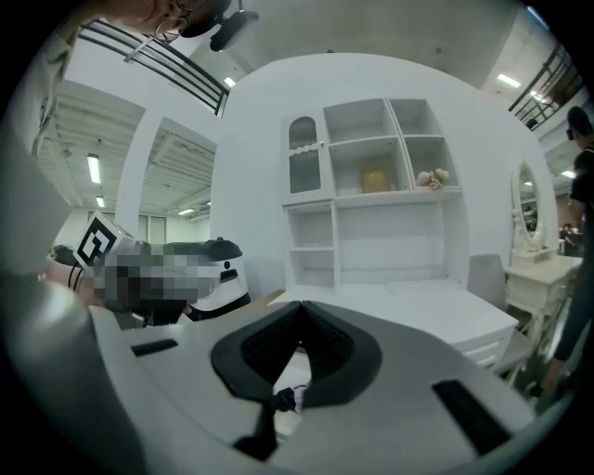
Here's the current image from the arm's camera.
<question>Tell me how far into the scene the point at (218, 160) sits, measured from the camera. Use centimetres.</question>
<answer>Approximately 143.9 cm.</answer>
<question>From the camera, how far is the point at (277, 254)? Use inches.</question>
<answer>Approximately 42.6 in.</answer>
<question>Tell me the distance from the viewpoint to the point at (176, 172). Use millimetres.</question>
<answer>Approximately 2247 mm.</answer>
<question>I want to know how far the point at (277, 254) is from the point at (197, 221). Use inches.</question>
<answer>Approximately 248.1 in.</answer>
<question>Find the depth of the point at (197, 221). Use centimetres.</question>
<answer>Approximately 547.7 cm.</answer>
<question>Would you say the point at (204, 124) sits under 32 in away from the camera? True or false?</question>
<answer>False.</answer>
